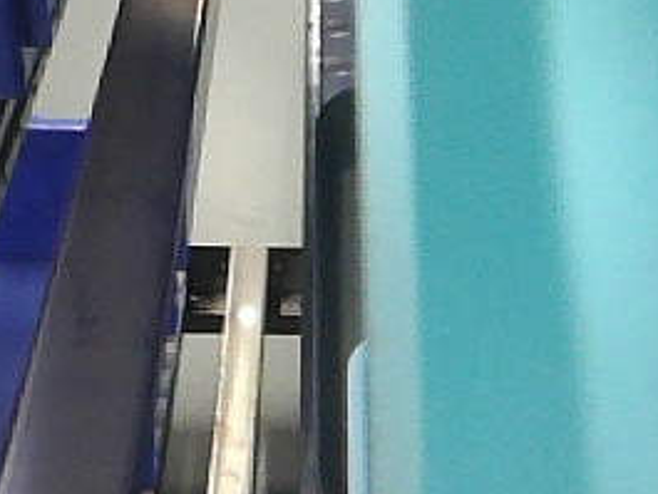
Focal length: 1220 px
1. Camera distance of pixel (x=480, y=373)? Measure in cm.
22.8
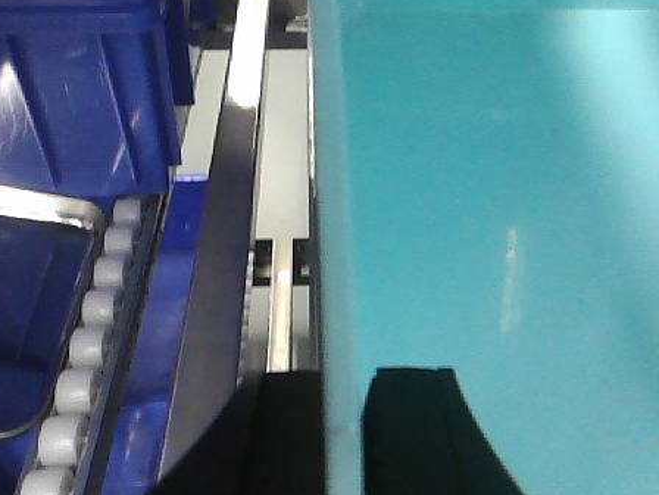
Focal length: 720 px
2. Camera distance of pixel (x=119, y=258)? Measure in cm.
54.6
